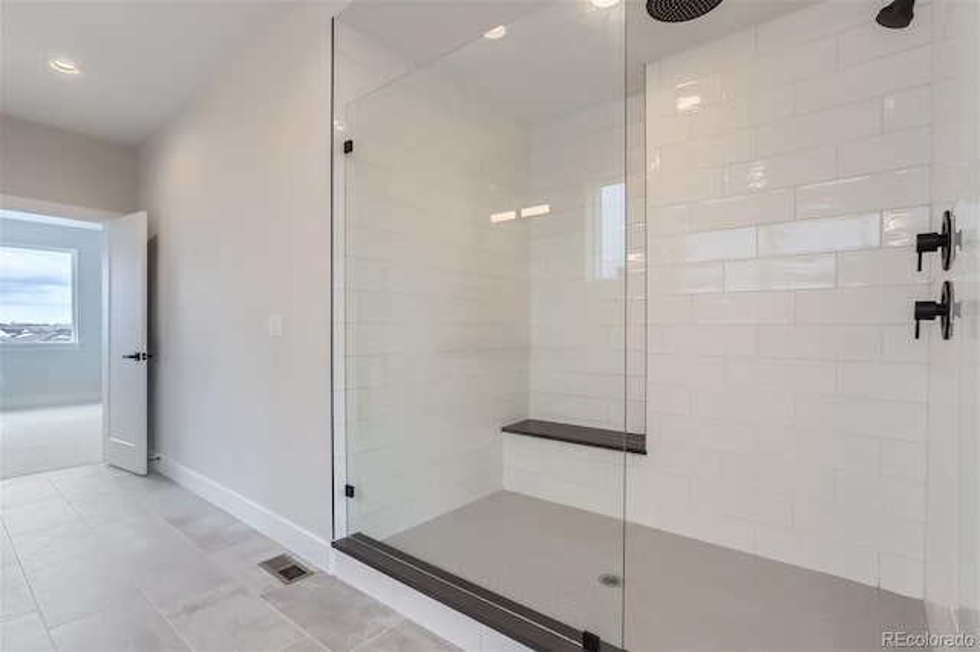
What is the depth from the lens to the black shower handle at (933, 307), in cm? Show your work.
Edge pixels: (946, 280), (946, 340)
Actual span parallel to the image plane ~ 16.4 cm
Apparent span = 340 - 280 = 60 px
Focal length ~ 470 px
Depth = focal length * actual span / apparent span = 470 * 16.4 / 60 = 128.5 cm
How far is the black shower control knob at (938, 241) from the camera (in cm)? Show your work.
Edge pixels: (946, 210), (946, 271)
Actual span parallel to the image plane ~ 16.1 cm
Apparent span = 271 - 210 = 61 px
Depth = focal length * actual span / apparent span = 470 * 16.1 / 61 = 124.0 cm
